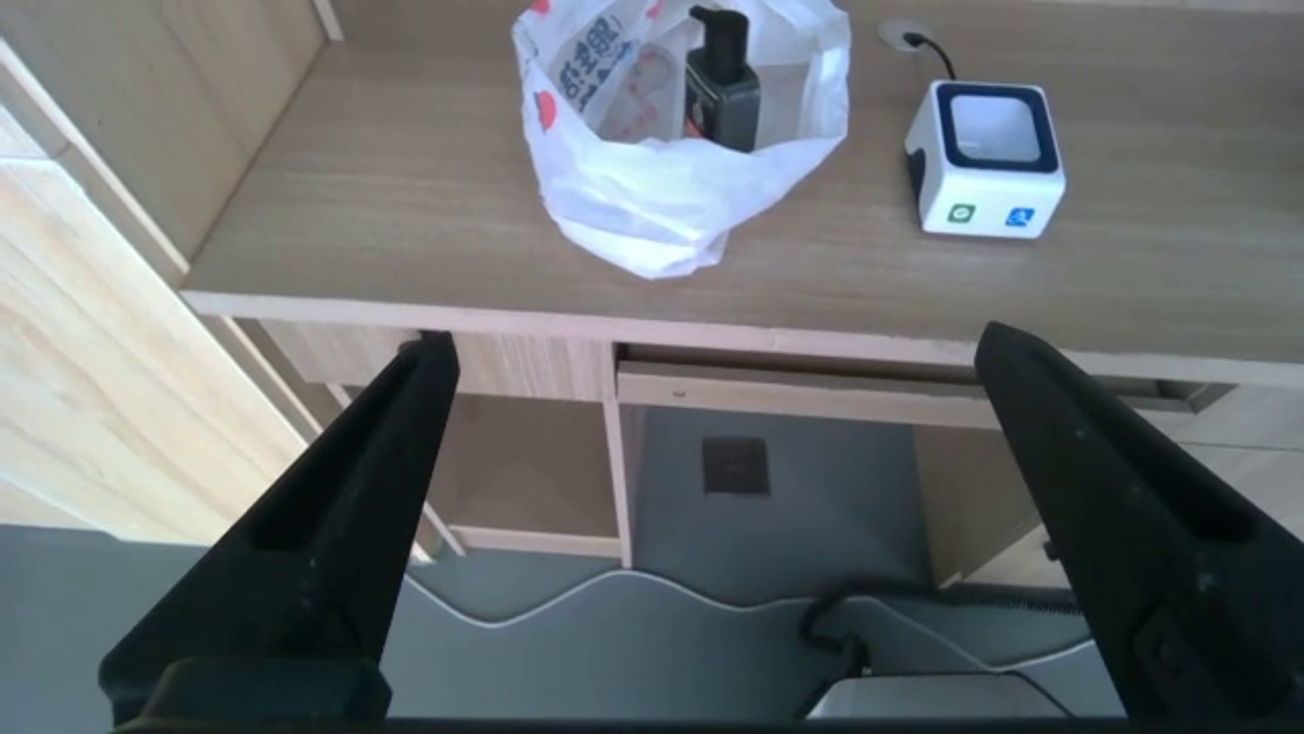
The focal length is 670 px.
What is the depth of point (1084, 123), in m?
0.62
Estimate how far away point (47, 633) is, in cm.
103.1
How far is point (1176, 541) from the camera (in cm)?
7.9
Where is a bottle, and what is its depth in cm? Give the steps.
Pixel: (722, 102)
Endpoints: (686, 78), (756, 80)
Apparent size = √((756 - 686)² + (80 - 78)²) = 70 px
True size ≈ 5.3 cm
Distance = focal length × true size / apparent size = 670 × 5.3 / 70 = 50.7 cm
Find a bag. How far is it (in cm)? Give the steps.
Pixel: (648, 192)
Endpoints: (526, 139), (842, 139)
Apparent size = 842 - 526 = 316 px
True size ≈ 23.4 cm
Distance = focal length × true size / apparent size = 670 × 23.4 / 316 = 49.6 cm
